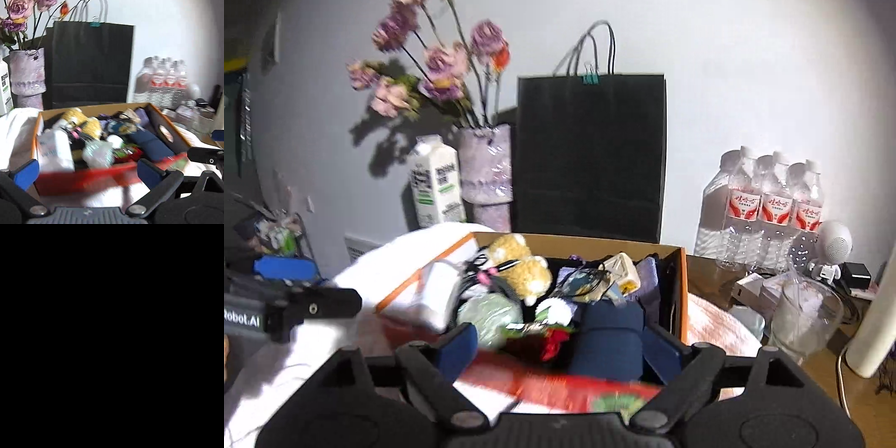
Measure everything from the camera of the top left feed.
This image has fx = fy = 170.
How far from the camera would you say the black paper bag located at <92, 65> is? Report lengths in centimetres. 50.5 cm
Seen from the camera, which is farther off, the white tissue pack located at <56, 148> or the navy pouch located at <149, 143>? the navy pouch
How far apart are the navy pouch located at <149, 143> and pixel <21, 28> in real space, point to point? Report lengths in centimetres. 41.6 cm
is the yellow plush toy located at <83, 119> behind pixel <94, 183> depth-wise yes
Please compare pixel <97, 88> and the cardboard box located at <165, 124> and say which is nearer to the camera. the cardboard box located at <165, 124>
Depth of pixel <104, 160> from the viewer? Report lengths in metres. 0.297 m
